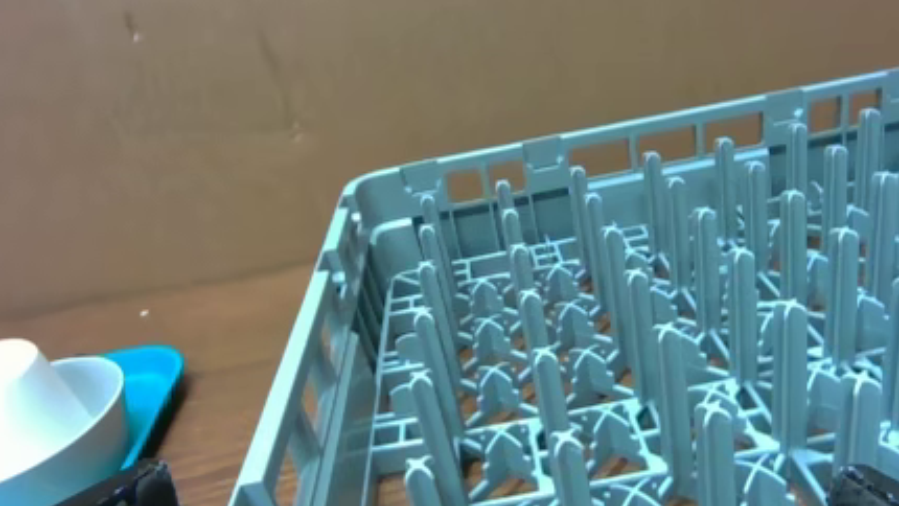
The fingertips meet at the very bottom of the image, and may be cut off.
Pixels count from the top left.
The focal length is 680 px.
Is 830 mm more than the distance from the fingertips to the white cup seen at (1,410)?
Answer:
Yes.
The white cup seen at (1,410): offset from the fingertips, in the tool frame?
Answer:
Left 266 mm, down 154 mm, forward 215 mm.
